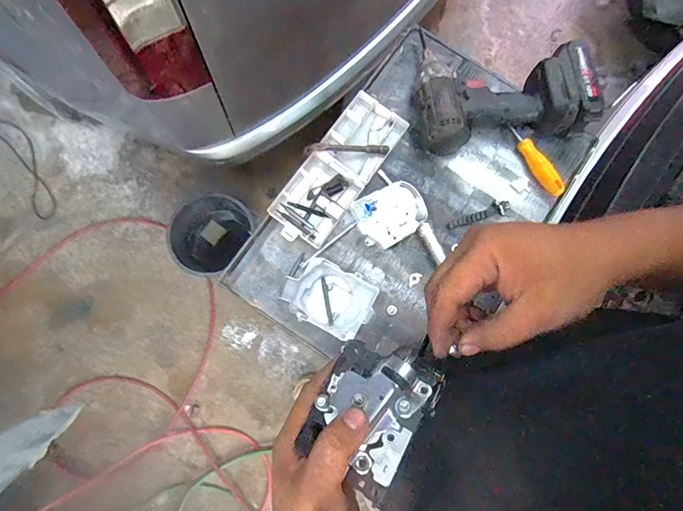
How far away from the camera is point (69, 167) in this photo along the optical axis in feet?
4.734

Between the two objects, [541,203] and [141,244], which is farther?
[141,244]

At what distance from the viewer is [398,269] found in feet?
1.746

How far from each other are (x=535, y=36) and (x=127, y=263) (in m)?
1.764

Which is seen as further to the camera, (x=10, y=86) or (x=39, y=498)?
(x=10, y=86)

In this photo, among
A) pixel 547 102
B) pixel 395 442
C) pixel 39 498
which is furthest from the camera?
pixel 39 498

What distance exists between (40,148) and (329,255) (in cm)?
148.1

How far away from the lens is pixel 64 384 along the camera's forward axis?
52.52 inches

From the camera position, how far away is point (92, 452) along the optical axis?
1264mm

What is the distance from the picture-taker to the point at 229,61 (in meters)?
1.089

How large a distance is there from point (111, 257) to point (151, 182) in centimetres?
29.9

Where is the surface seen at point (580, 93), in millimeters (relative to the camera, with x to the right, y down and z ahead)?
(299, -204, 496)

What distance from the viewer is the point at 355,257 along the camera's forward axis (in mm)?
534

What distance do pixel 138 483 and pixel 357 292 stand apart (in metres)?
1.184

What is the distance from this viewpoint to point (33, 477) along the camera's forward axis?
47.99 inches

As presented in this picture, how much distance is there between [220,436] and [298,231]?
104.5cm

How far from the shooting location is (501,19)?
5.086 feet

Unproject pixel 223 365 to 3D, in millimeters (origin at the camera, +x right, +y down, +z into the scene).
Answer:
(-398, 372, 1335)

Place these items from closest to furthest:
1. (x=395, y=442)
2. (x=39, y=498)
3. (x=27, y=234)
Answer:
(x=395, y=442), (x=39, y=498), (x=27, y=234)

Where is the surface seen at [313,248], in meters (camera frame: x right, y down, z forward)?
(-0.038, -0.010, 0.534)

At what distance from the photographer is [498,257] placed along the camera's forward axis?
10.39 inches

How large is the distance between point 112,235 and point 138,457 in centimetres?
75.1
